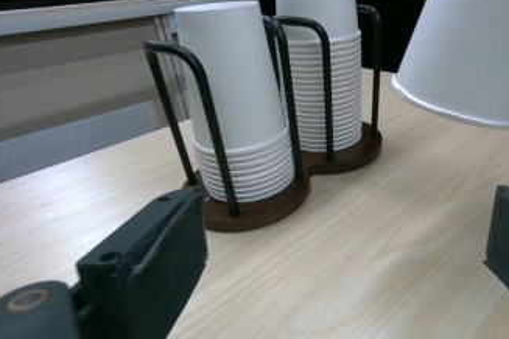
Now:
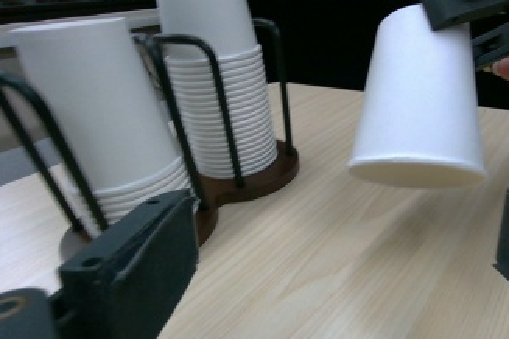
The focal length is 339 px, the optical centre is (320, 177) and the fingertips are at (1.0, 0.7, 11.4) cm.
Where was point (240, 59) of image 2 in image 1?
[343, 43]
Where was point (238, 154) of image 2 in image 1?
[333, 130]
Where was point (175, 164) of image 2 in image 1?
[282, 134]
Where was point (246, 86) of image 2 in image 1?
[345, 68]
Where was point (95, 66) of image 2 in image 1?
[237, 42]
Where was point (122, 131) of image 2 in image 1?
[249, 101]
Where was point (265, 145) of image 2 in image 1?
[354, 124]
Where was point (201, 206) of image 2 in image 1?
[297, 174]
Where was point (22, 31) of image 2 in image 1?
[189, 12]
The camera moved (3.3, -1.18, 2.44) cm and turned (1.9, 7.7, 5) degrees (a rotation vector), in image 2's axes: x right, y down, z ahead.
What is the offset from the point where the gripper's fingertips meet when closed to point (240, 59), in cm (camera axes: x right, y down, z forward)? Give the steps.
Same point in image 1: (343, 43)
Lens distortion: small
With the camera's turn undone = (343, 43) rotated by (-1.9, -7.7, -5) degrees = (286, 56)
Disparity in x = 286 - 240 = 46 px
Pixels from centre = 286 - 320 = -34 px
Depth = (focal length * move right - pixels from centre * move ahead) / disparity = (339 * 3.3 - (-34) * 2.44) / 46 = (1118.7 - (-82.96)) / 46 = 1201.66 / 46 = 26.1 cm
Right of the camera = (x - centre x) * depth / focal length = (240 - 320) * 26.1 / 339 = -6.2 cm
Down from the camera = (y - centre y) * depth / focal length = (59 - 177) * 26.1 / 339 = -9.1 cm
Offset = (right, down, depth) - fingertips = (-6.2, -9.1, 26.1) - (1.0, 0.7, 11.4) = (-7.2, -9.8, 14.7) cm
Between the fingers? no
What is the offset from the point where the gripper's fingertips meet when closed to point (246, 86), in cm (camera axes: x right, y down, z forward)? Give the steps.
Same point in image 1: (345, 68)
Lens distortion: small
With the camera's turn undone = (345, 68) rotated by (-1.9, -7.7, -5) degrees = (290, 80)
Disparity in x = 290 - 246 = 44 px
Pixels from centre = 290 - 320 = -30 px
Depth = (focal length * move right - pixels from centre * move ahead) / disparity = (339 * 3.3 - (-30) * 2.44) / 44 = (1118.7 - (-73.2)) / 44 = 1191.9 / 44 = 27.1 cm
Right of the camera = (x - centre x) * depth / focal length = (246 - 320) * 27.1 / 339 = -5.9 cm
Down from the camera = (y - centre y) * depth / focal length = (86 - 177) * 27.1 / 339 = -7.3 cm
Offset = (right, down, depth) - fingertips = (-5.9, -7.3, 27.1) - (1.0, 0.7, 11.4) = (-6.9, -8.0, 15.7) cm
Between the fingers? no
